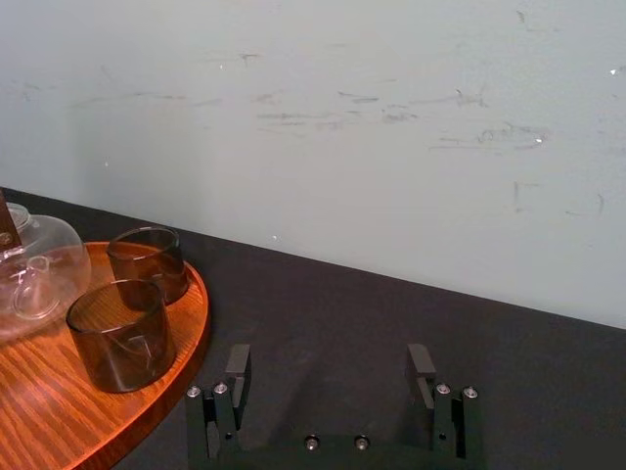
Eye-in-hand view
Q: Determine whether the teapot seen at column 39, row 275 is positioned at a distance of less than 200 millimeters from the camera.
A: no
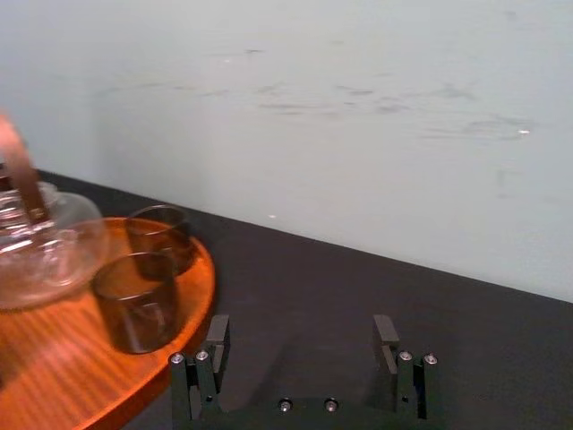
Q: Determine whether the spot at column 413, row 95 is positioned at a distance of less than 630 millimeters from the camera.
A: yes
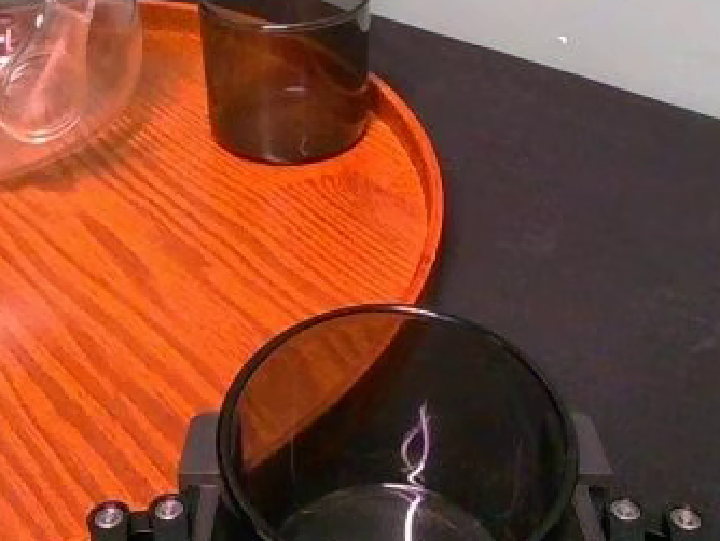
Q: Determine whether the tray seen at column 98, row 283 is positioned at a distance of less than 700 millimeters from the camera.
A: yes
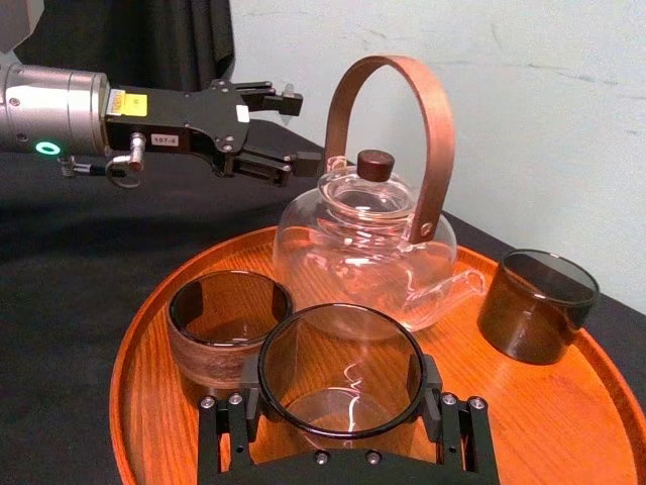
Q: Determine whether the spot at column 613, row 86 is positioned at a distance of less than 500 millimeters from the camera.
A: yes
